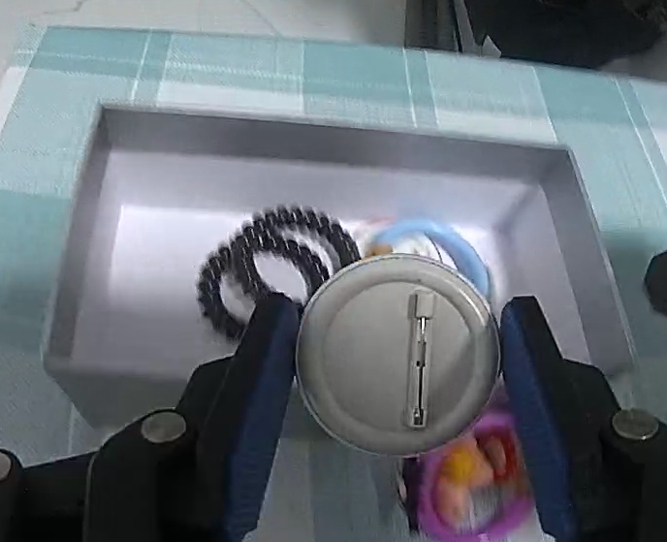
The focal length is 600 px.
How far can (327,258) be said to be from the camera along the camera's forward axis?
0.24m

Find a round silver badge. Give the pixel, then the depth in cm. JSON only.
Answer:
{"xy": [401, 356], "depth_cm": 11.6}

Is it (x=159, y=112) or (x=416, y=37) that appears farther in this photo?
(x=416, y=37)

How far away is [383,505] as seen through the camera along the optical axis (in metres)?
0.20

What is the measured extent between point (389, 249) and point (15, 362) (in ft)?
0.51

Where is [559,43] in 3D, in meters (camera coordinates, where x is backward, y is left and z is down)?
(-0.489, -0.207, -0.205)

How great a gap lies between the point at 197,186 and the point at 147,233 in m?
0.03

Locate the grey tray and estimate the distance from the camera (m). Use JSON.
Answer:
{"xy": [318, 138], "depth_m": 0.212}

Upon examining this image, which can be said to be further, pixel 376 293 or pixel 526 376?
pixel 376 293

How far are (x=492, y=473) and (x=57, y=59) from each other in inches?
10.96

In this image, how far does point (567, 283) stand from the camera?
0.712 ft

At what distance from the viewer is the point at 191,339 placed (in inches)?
8.72

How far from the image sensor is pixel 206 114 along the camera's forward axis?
0.654ft

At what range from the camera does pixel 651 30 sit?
424 millimetres

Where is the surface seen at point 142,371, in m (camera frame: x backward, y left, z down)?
(-0.151, 0.050, 0.028)

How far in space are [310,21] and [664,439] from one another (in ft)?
3.21

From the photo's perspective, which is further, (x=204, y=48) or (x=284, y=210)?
(x=204, y=48)

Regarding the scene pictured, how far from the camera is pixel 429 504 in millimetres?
191

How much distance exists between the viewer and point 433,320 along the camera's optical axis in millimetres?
118

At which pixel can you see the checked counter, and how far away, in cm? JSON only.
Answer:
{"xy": [648, 128], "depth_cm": 32.5}
